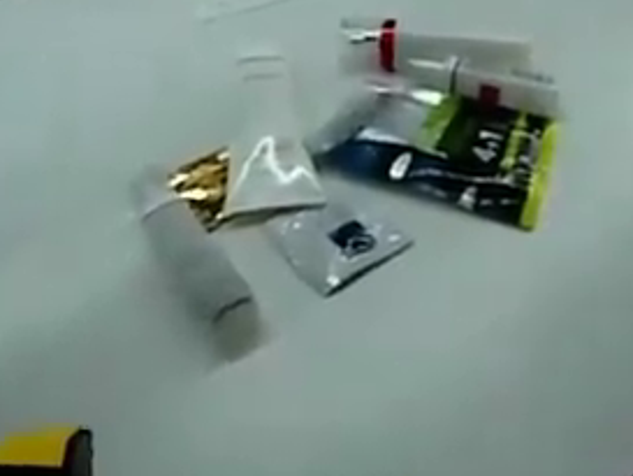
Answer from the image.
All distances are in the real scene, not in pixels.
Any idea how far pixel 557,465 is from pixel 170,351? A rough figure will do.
The distance is about 193 mm.
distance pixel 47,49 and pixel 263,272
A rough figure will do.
490 mm
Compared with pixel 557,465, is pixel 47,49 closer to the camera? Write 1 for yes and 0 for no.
0
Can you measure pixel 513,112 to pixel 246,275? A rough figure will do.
About 236 mm apart.
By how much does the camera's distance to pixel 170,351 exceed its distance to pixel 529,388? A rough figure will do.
Depth difference is 34 mm.
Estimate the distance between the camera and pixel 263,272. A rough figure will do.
Roughly 272 mm from the viewpoint.
